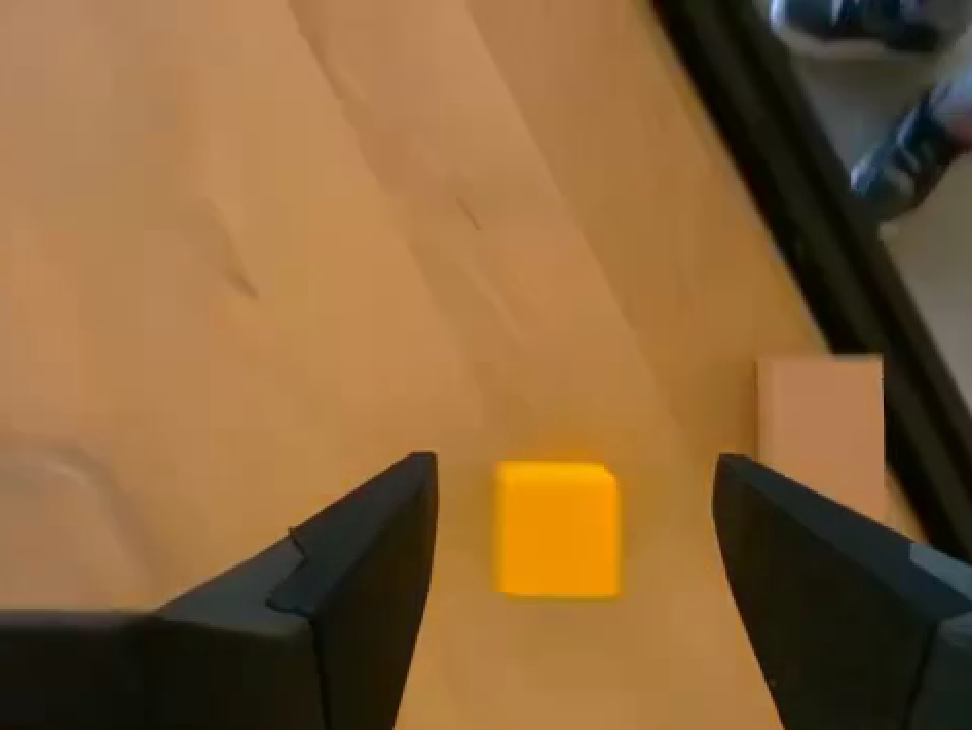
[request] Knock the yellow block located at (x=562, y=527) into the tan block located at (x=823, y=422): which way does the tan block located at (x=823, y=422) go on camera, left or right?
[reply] Right
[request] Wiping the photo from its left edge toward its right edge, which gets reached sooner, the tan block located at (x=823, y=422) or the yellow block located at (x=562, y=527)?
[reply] The yellow block
